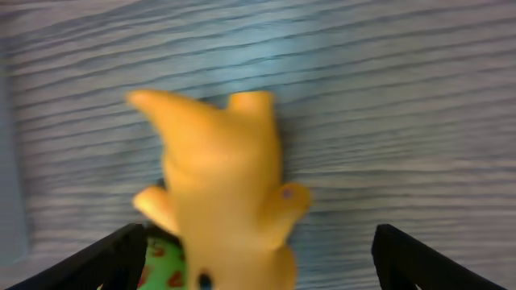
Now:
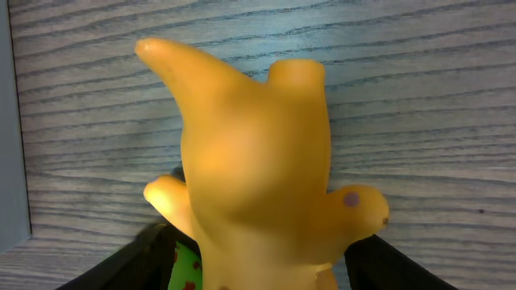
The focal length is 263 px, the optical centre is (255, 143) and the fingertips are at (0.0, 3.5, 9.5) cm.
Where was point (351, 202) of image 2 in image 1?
[287, 196]
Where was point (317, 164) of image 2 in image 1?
[264, 169]
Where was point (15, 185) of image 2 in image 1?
[15, 206]
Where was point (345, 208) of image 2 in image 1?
[283, 200]
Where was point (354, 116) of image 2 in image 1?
[304, 127]
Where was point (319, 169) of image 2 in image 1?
[266, 172]
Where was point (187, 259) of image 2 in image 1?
[172, 253]
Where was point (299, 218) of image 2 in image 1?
[252, 209]
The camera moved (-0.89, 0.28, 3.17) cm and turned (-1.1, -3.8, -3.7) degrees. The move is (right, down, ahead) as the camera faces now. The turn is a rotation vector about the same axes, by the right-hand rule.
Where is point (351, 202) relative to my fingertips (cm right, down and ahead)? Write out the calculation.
Match in image 1: (287, 196)
Lens distortion: small
Corrected for the turn = (287, 196) rotated by (1.1, 3.8, 3.7) degrees = (301, 194)
Disparity in x = 301 - 351 = -50 px
Pixels from centre = 301 - 255 = 46 px
Depth = (focal length · move right - pixels from centre · move ahead) / disparity = (263 · (-0.89) - 46 · 3.17) / (-50) = (-234.07 - 145.82) / (-50) = -379.89 / (-50) = 7.6 cm
Right of the camera = (x - centre x) · depth / focal length = (351 - 255) · 7.6 / 263 = 2.8 cm
Down from the camera = (y - centre y) · depth / focal length = (202 - 143) · 7.6 / 263 = 1.7 cm
Offset = (right, down, depth) - fingertips = (2.8, 1.7, 7.6) - (0.0, 3.5, 9.5) = (2.8, -1.8, -1.9) cm
Would the fingertips close on that exact spot? no
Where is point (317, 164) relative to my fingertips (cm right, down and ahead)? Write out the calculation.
Match in image 1: (264, 169)
Lens distortion: small
Corrected for the turn = (264, 169) rotated by (1.1, 3.8, 3.7) degrees = (280, 165)
Disparity in x = 280 - 317 = -37 px
Pixels from centre = 280 - 255 = 25 px
Depth = (focal length · move right - pixels from centre · move ahead) / disparity = (263 · (-0.89) - 25 · 3.17) / (-37) = (-234.07 - 79.25) / (-37) = -313.32 / (-37) = 8.5 cm
Right of the camera = (x - centre x) · depth / focal length = (317 - 255) · 8.5 / 263 = 2.0 cm
Down from the camera = (y - centre y) · depth / focal length = (164 - 143) · 8.5 / 263 = 0.7 cm
Offset = (right, down, depth) - fingertips = (2.0, 0.7, 8.5) - (0.0, 3.5, 9.5) = (2.0, -2.8, -1.0) cm
Would the fingertips close on that exact spot? no
